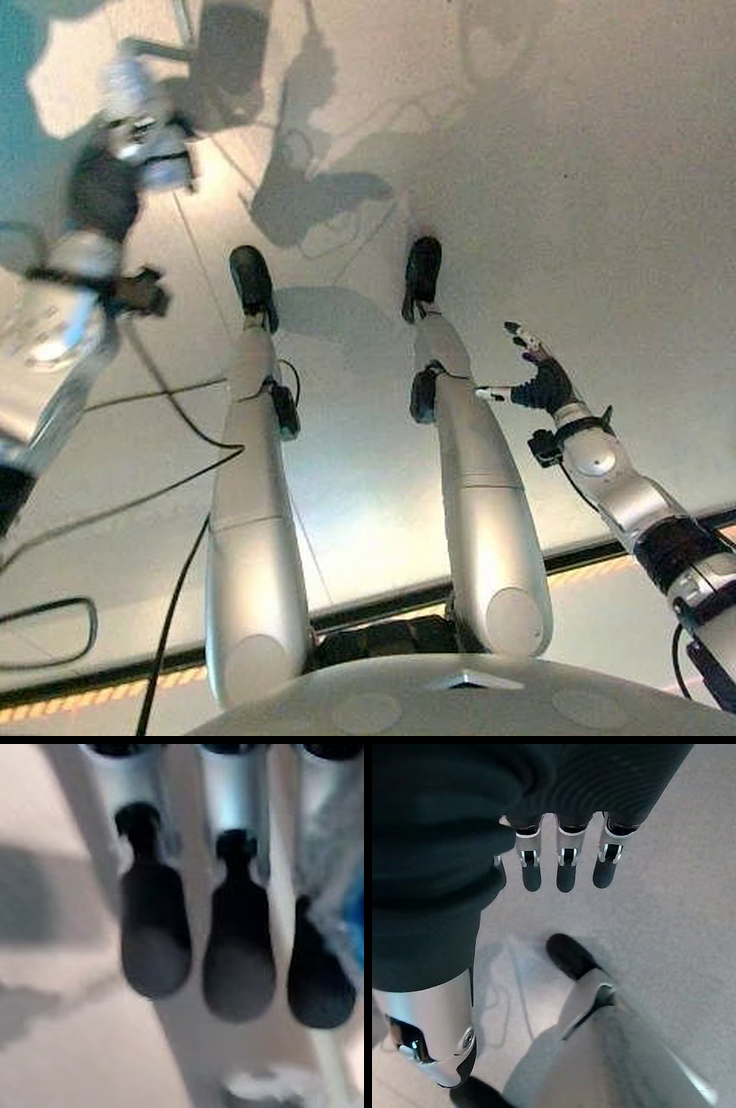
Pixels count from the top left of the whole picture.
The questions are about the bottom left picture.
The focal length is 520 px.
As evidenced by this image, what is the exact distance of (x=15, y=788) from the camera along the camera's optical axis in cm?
57.9

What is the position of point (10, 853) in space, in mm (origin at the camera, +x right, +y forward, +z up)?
(-157, 575, 64)

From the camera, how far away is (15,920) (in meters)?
0.575

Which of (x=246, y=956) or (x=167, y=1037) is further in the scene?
(x=167, y=1037)

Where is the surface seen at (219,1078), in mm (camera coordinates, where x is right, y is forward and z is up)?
(48, 719, -212)

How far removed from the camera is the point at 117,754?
130 millimetres

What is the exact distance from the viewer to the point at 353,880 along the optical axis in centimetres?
13.4

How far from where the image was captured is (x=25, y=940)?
0.580m

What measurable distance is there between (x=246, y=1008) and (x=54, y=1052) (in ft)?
1.657

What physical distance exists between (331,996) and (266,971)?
0.70 inches

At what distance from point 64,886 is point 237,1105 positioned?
0.343 metres

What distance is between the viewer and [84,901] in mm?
618

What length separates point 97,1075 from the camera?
61.8cm

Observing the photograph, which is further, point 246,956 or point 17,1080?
point 17,1080

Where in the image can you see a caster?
(263,1100)

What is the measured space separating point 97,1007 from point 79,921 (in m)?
0.096

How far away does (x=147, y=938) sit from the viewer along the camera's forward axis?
128 millimetres
